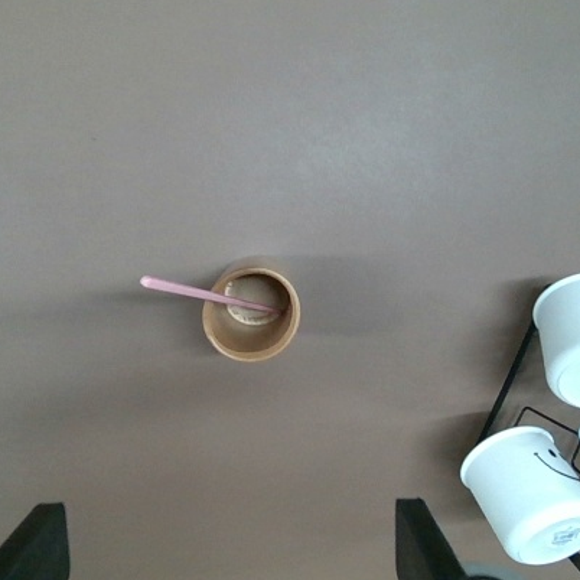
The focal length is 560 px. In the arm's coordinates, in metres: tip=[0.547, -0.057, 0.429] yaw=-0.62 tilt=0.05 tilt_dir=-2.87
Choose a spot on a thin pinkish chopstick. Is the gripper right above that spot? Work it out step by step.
Thin pinkish chopstick: at (159, 284)
Where the gripper would land: (267, 305)
Gap right in the image ~ -0.070 m
Gap up in the image ~ 0.040 m
Image right, in the arm's axes = (cos(yaw), sin(yaw)) = (cos(-0.62), sin(-0.62)) = (0.814, -0.581)
Image up, in the arm's axes = (-sin(yaw), cos(yaw)) = (0.581, 0.814)
Move = gap right * image right + gap up * image up = -0.070 * (0.814, -0.581) + 0.040 * (0.581, 0.814) = (-0.034, 0.073) m
New position = tip + move = (0.547, -0.057) + (-0.034, 0.073) = (0.513, 0.016) m
Length of the move = sqrt((-0.034)**2 + 0.073**2) = 0.081 m
Lined up (within 0.02 m)? 0.081 >= 0.02, so no
